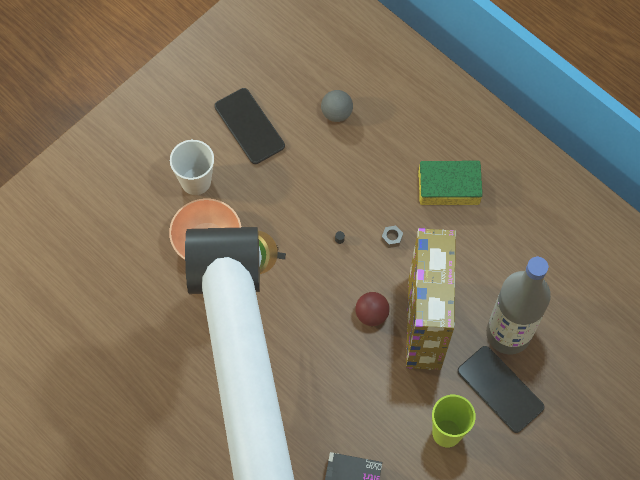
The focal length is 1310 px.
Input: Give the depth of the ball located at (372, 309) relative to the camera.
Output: 2.14 m
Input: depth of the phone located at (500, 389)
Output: 2.14 m
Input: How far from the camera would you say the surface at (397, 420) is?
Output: 2.12 m
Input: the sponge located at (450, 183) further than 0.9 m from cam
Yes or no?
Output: yes
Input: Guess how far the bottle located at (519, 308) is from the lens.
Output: 1.99 m
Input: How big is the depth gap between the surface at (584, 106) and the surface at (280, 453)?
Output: 0.69 m
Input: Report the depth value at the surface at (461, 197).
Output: 2.24 m
